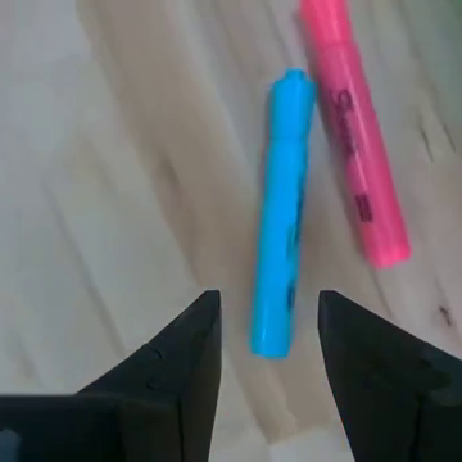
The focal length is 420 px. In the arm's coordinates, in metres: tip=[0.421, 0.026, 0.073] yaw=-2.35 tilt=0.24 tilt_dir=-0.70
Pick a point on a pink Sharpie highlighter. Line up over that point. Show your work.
Pink Sharpie highlighter: pixel (372, 204)
Spot straight below the gripper: (258, 256)
Offset right in the image ≈ 0.048 m
Offset up in the image ≈ 0.023 m
Image right, in the arm's axes = (cos(yaw), sin(yaw)) = (cos(-2.35), sin(-2.35)) = (-0.703, -0.711)
Image up, in the arm's axes = (-sin(yaw), cos(yaw)) = (0.711, -0.703)
Move = offset right × image right + offset up × image up = 0.048 × (-0.703, -0.711) + 0.023 × (0.711, -0.703) = (-0.017, -0.050) m
New position = tip + move = (0.421, 0.026) + (-0.017, -0.050) = (0.404, -0.024) m
Distance to move = √((-0.017)² + (-0.050)²) = 0.053 m
Lined up before the move (within 0.02 m)? 0.053 ≥ 0.02, so no
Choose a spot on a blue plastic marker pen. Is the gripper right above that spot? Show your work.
Blue plastic marker pen: pixel (293, 90)
Spot straight below the gripper: (258, 256)
Offset right in the image ≈ 0.014 m
Offset up in the image ≈ 0.069 m
Image right, in the arm's axes = (cos(yaw), sin(yaw)) = (cos(-2.35), sin(-2.35)) = (-0.703, -0.711)
Image up, in the arm's axes = (-sin(yaw), cos(yaw)) = (0.711, -0.703)
Move = offset right × image right + offset up × image up = 0.014 × (-0.703, -0.711) + 0.069 × (0.711, -0.703) = (0.039, -0.058) m
New position = tip + move = (0.421, 0.026) + (0.039, -0.058) = (0.460, -0.032) m
Distance to move = √(0.039² + (-0.058)²) = 0.070 m
Lined up (within 0.02 m)? 0.070 ≥ 0.02, so no
